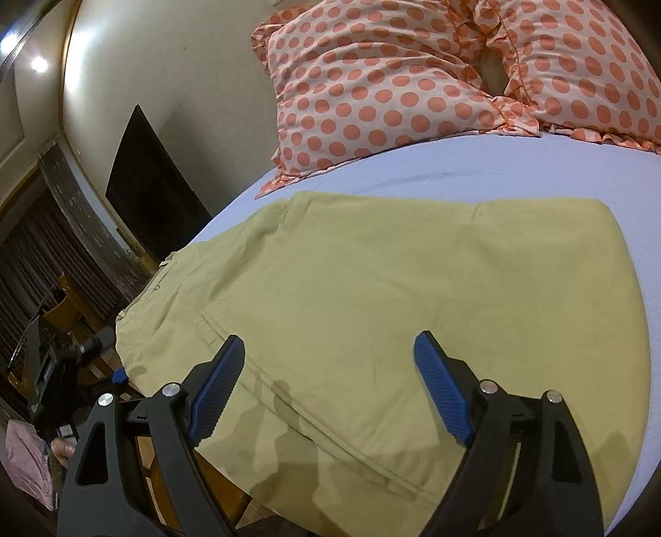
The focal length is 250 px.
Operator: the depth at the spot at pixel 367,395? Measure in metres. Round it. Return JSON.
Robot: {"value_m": 0.12}
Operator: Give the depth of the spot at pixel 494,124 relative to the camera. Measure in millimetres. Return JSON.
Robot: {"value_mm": 275}
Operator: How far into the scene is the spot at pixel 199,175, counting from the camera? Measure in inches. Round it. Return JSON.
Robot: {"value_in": 37}
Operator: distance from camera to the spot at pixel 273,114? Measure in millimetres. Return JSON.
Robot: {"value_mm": 625}
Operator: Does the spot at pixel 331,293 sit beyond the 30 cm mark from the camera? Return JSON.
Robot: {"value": false}
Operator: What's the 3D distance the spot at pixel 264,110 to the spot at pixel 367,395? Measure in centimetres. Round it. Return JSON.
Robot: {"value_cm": 76}
